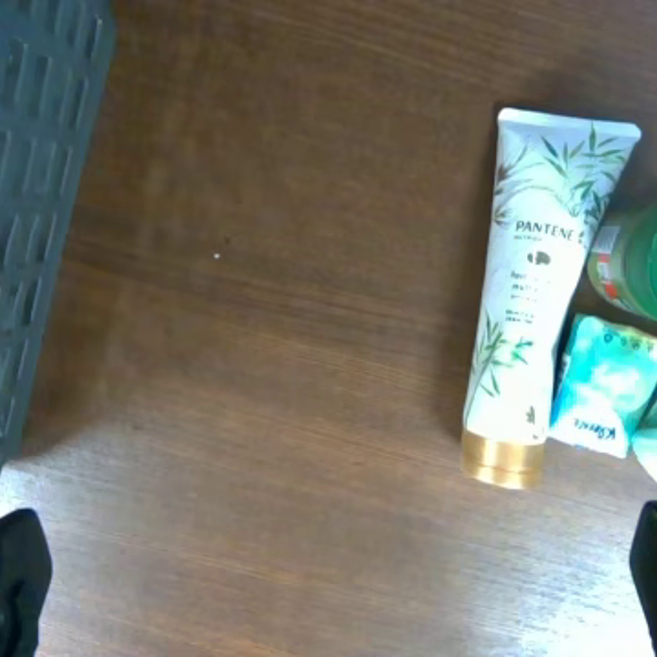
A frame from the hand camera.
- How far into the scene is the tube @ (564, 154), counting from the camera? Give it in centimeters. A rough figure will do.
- around 33 centimeters
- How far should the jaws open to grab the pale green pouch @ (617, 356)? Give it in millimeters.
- around 52 millimeters
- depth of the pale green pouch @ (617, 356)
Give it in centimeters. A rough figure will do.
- around 34 centimeters
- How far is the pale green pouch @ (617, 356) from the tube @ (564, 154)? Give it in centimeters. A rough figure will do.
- around 12 centimeters
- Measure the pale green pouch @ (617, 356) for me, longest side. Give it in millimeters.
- around 74 millimeters
